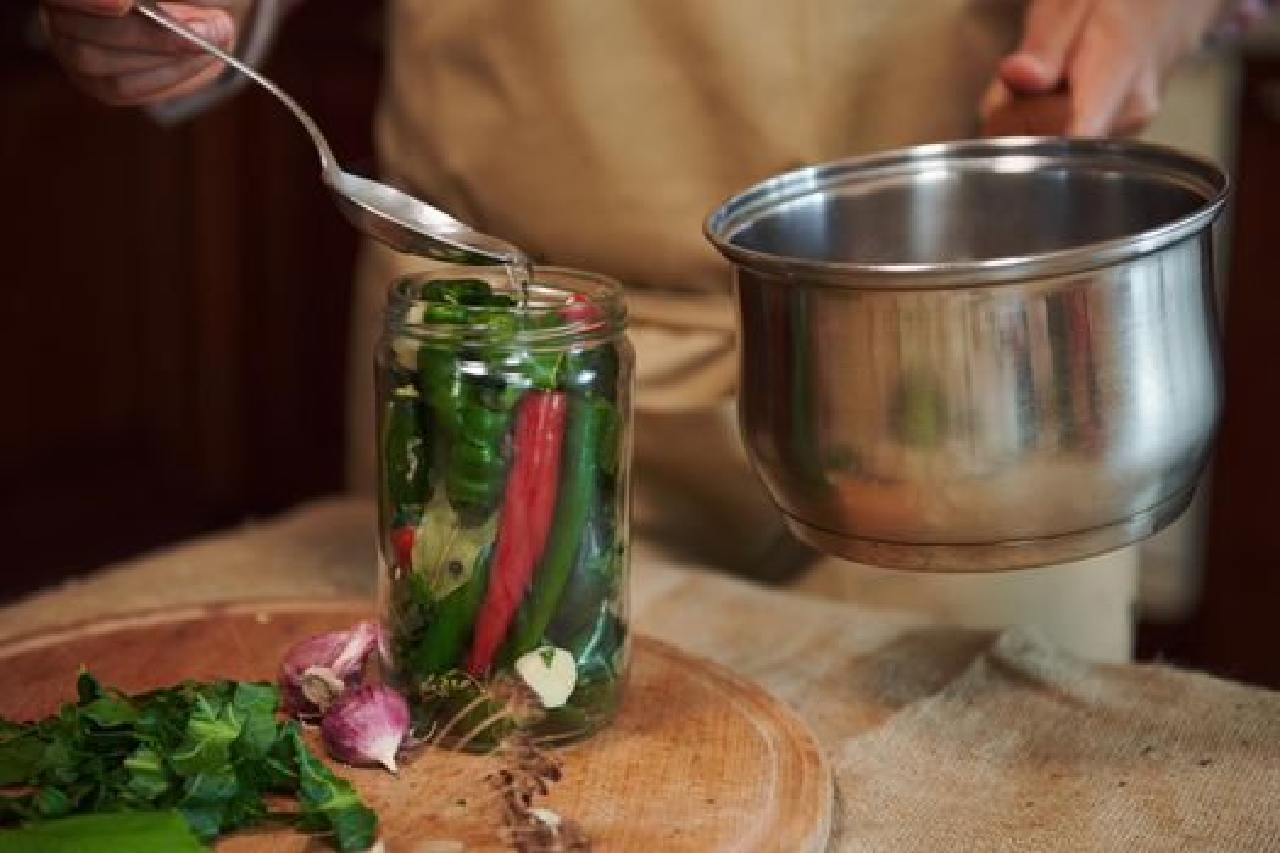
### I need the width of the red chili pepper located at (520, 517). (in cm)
1.6 centimetres

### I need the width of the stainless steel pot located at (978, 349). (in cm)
14.9 centimetres

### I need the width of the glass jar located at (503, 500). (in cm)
8.1 centimetres

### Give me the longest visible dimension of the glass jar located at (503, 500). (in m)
0.153 metres

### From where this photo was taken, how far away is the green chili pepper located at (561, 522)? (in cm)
102.2 centimetres

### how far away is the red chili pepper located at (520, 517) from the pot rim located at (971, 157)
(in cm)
21.2 centimetres

